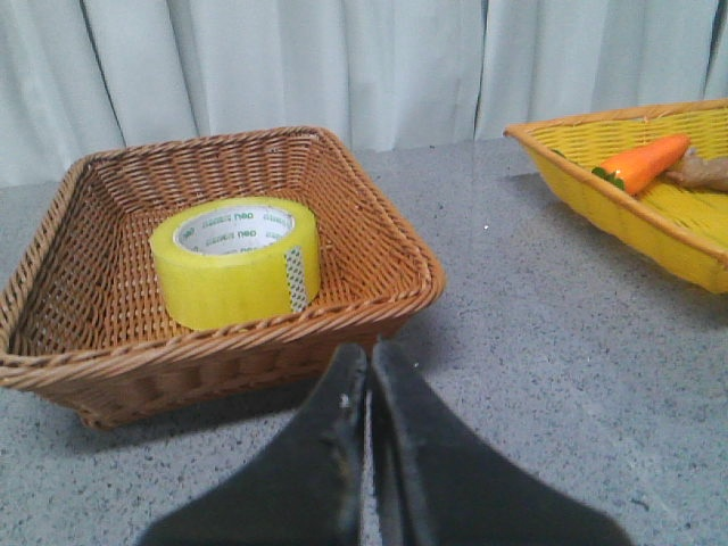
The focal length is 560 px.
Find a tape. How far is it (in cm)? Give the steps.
Position in the image: (236, 261)
Edge pixels: (157, 276), (318, 243)
Apparent span = √((318 − 157)² + (276 − 243)²) = 164 px
Actual span ≈ 10.4 cm
Depth = focal length × actual span / apparent span = 560 × 10.4 / 164 = 35.5 cm
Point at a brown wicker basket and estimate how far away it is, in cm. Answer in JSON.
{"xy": [92, 341], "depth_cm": 36.1}
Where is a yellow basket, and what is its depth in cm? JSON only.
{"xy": [645, 218], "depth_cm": 37.9}
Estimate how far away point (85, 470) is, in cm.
28.9
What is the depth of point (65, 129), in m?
0.619
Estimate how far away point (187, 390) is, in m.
0.307
